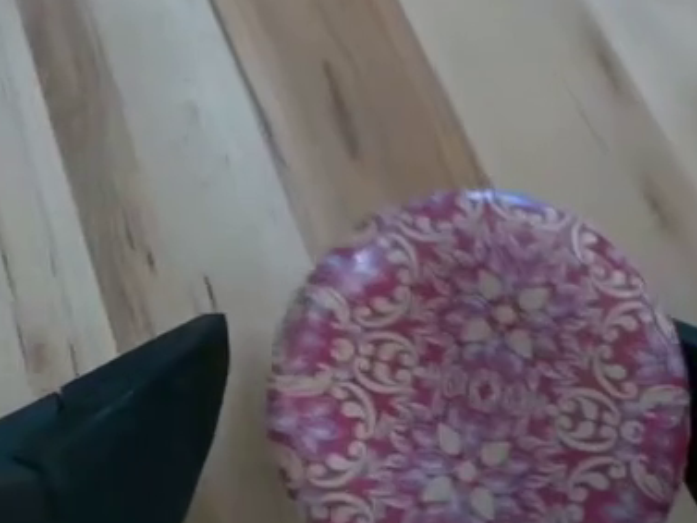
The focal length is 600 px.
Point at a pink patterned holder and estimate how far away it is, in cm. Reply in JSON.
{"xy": [483, 370], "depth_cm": 8.1}
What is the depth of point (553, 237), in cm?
8.4
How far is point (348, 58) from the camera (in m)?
0.143
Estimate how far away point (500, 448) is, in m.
0.078
